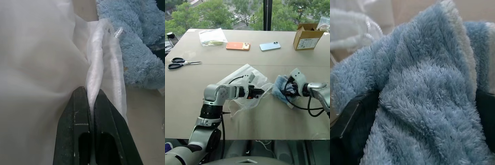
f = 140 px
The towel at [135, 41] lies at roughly 140mm from the camera.
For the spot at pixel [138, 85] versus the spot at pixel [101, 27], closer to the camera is the spot at pixel [101, 27].
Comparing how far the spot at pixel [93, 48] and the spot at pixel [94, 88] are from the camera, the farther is the spot at pixel [93, 48].
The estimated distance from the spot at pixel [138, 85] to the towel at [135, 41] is 46mm.
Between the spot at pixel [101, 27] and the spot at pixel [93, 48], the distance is 26mm.
